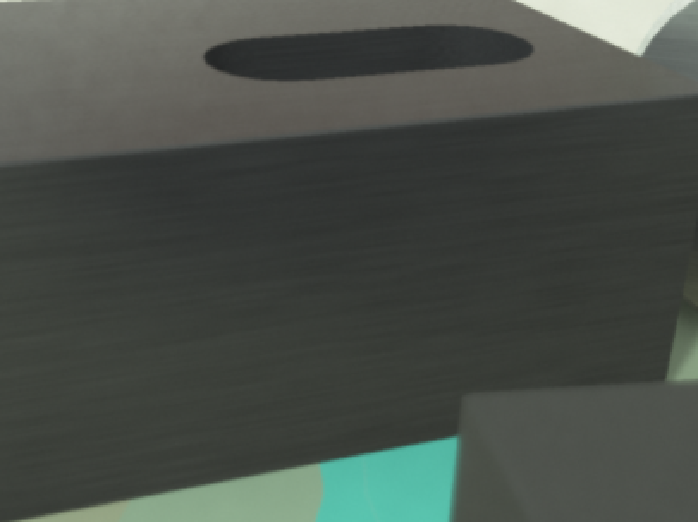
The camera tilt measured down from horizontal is 25°.
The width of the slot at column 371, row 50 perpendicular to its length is 3.1 cm.
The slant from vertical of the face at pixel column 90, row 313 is 0°.
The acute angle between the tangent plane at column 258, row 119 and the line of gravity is 90°.
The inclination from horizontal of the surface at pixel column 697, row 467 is 0°.
